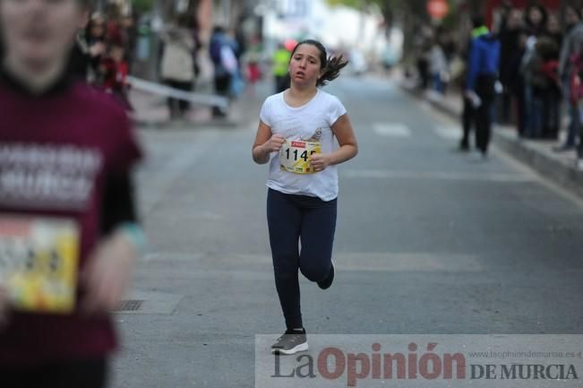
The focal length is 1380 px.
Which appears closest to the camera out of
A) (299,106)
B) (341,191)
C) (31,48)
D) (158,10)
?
(31,48)

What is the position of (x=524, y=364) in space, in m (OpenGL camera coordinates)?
(1.16, -0.85, -6.84)

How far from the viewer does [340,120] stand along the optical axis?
6828 millimetres

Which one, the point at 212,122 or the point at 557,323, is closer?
the point at 557,323

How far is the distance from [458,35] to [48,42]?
4737cm

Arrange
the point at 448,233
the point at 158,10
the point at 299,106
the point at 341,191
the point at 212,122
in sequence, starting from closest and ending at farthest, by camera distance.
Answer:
the point at 299,106
the point at 448,233
the point at 341,191
the point at 212,122
the point at 158,10

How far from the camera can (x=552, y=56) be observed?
1870cm

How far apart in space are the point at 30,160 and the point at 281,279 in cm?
374

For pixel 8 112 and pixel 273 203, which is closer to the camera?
pixel 8 112

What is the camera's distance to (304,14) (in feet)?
144

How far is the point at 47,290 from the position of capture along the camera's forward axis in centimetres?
321

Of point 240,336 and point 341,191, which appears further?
point 341,191

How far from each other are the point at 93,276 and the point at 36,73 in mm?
492

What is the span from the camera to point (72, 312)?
10.6ft

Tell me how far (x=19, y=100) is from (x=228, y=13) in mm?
56429

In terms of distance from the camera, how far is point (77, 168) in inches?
128

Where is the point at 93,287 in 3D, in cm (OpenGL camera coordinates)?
(-46, -22, -322)

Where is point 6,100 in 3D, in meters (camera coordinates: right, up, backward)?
(-0.67, 0.22, -3.24)

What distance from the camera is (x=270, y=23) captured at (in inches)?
2172

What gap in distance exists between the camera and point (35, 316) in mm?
3223

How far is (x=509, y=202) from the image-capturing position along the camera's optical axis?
14.4 metres

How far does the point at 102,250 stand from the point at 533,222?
9.76 meters

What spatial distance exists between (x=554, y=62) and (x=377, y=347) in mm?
12167
